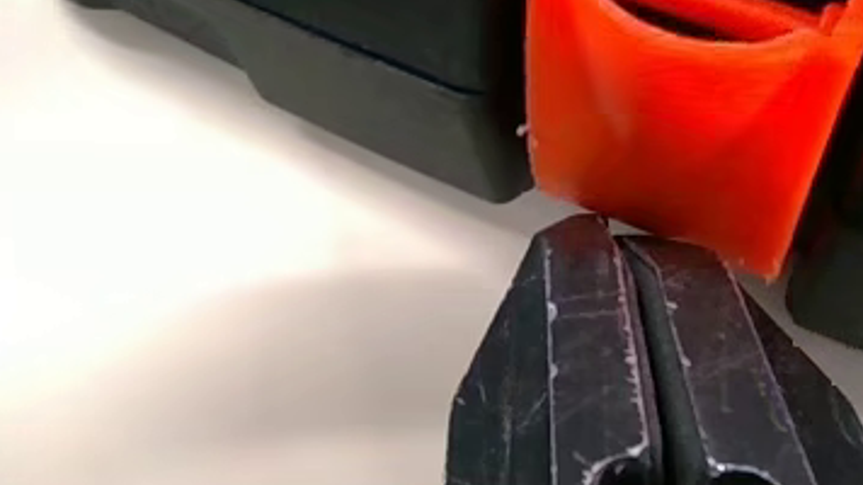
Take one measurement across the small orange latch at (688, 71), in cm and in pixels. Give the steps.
Actual size ≈ 2.6 cm
Endpoints: (525, 8), (834, 129)
Apparent size = sqrt((834 - 525)^2 + (129 - 8)^2) = 332 px
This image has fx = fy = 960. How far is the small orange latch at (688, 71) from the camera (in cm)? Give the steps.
Distance = focal length * actual size / apparent size = 960 * 2.6 / 332 = 7.5 cm
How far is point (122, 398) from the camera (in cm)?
11.3
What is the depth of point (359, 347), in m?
0.114
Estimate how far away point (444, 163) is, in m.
0.113
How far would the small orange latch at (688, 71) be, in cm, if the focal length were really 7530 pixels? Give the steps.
Distance = focal length * actual size / apparent size = 7530 * 2.6 / 332 = 59.0 cm
